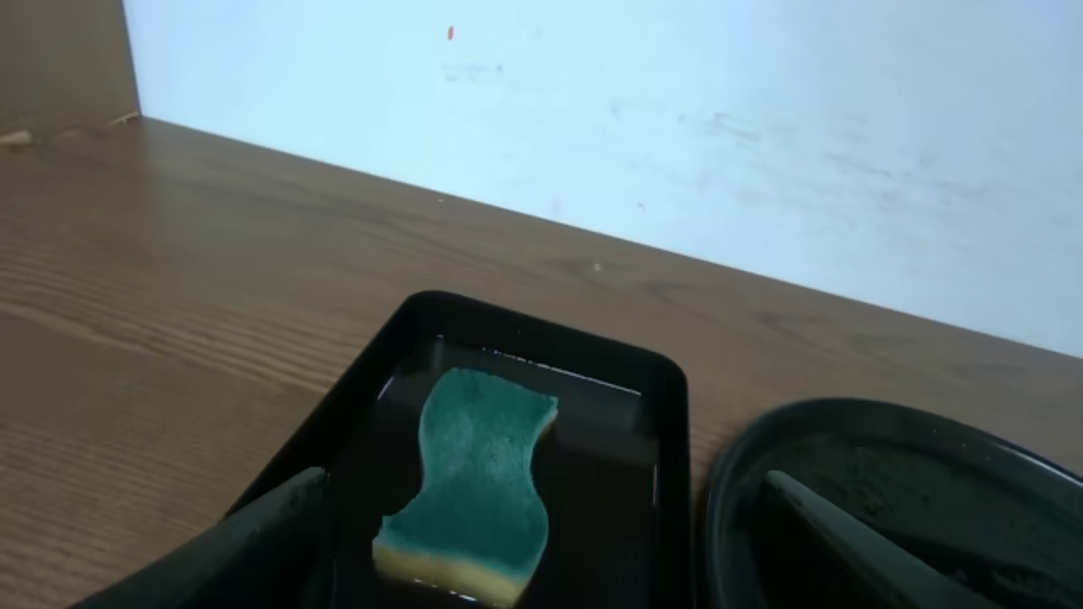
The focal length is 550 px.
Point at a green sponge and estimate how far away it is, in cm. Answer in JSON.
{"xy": [461, 543], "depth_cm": 23.3}
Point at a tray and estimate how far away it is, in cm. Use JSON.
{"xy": [611, 457], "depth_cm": 32.7}
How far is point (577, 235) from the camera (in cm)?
60.1
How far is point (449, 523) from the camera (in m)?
0.240
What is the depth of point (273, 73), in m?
0.582
